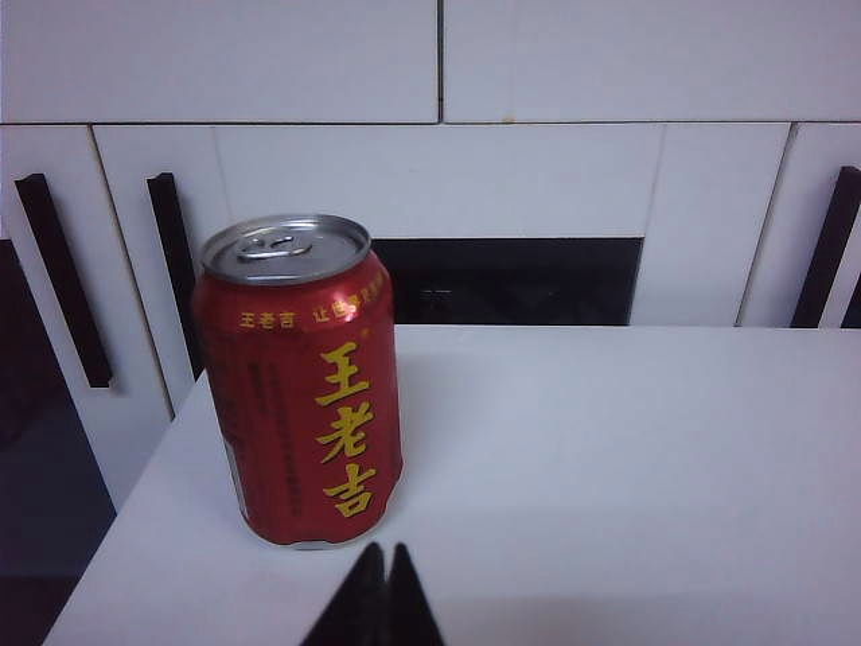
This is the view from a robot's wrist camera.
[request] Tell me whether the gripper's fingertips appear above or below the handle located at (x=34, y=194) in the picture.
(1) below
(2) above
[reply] (1)
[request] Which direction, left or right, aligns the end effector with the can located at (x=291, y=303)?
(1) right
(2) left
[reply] (2)
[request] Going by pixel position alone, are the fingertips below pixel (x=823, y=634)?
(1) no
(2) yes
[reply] (1)
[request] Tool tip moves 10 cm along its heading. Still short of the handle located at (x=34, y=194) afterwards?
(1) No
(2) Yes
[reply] (2)
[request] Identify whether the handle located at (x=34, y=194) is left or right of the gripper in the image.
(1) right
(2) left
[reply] (2)
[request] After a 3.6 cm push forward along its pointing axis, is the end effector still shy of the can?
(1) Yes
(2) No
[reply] (1)
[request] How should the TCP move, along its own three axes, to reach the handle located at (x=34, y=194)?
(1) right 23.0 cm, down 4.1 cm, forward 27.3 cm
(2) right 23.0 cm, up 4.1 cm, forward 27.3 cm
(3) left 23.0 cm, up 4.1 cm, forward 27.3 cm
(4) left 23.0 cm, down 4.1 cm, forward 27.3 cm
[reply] (4)
